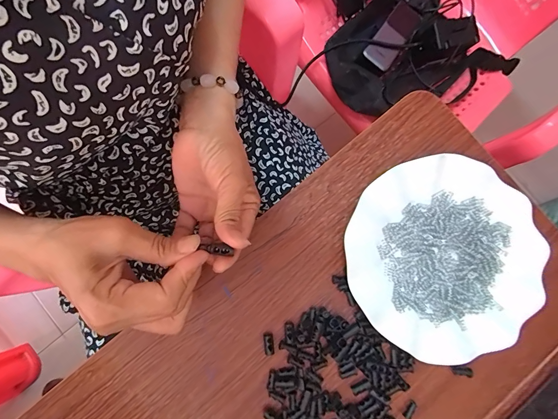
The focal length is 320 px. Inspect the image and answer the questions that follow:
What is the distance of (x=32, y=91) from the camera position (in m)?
0.165

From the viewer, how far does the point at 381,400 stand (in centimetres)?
30.9

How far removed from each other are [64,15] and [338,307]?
31.1 centimetres

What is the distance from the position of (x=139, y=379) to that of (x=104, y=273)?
0.155 metres

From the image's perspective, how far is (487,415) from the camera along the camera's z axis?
1.071 ft

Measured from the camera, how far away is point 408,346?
0.301 meters

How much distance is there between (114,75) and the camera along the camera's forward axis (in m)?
0.191

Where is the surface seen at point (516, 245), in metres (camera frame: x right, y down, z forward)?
(0.229, 0.035, 0.329)

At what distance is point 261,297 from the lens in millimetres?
316

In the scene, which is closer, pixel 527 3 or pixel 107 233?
pixel 107 233

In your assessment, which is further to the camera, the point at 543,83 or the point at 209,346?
the point at 543,83

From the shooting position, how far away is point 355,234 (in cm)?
31.6

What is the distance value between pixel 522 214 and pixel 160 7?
0.360 m

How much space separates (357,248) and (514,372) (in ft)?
0.654

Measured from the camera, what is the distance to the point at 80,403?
0.947 ft

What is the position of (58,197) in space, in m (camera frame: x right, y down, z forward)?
(-0.246, -0.014, 0.333)

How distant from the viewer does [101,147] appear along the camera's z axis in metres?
0.234

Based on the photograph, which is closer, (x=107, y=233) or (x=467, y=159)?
(x=107, y=233)

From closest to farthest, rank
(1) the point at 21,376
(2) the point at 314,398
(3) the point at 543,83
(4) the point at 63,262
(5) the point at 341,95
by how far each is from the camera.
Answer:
(4) the point at 63,262 < (2) the point at 314,398 < (5) the point at 341,95 < (1) the point at 21,376 < (3) the point at 543,83

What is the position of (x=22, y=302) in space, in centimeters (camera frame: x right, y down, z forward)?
(-65.4, 23.7, 75.4)

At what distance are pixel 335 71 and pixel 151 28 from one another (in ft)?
1.449

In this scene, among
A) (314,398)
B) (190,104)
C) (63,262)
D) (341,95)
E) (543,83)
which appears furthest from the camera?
(543,83)

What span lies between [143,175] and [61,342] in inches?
27.19
